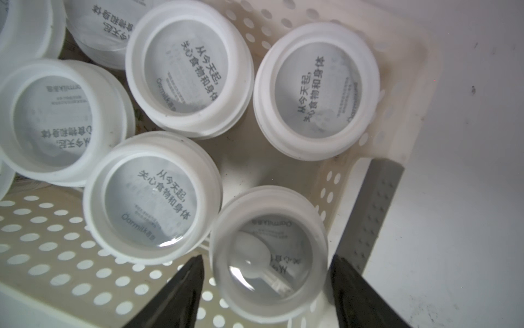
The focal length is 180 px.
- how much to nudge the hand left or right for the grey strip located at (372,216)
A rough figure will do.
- From here, 2 in to the right.
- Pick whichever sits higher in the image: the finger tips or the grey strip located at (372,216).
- In the image, the grey strip located at (372,216) appears higher than the finger tips.
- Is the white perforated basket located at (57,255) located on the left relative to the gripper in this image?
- yes
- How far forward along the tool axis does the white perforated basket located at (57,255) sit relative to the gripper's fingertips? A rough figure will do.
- Something like 1 in.
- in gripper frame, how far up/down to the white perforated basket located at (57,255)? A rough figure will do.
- Move the gripper 1 in down.
